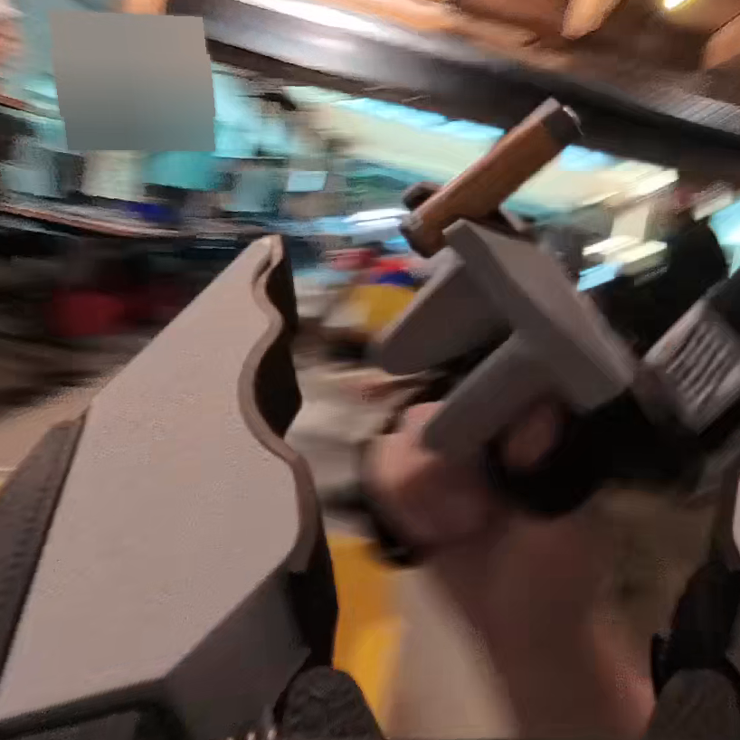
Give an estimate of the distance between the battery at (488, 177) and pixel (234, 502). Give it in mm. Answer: 94 millimetres.
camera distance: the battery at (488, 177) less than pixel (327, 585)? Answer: Nope.
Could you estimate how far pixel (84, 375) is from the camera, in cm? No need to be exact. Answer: 401 centimetres.
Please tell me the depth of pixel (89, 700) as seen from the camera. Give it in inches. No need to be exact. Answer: 3 inches.
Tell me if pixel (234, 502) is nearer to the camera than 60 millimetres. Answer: Nope.
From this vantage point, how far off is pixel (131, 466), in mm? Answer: 91 millimetres.
